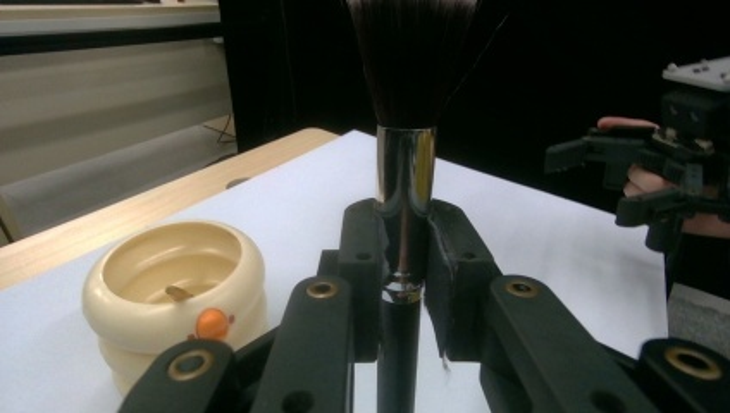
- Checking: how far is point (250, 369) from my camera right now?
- 6.4 centimetres
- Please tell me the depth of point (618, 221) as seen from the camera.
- 26.8 centimetres
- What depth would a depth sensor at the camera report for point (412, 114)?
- 8.0 centimetres
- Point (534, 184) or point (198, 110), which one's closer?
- point (534, 184)
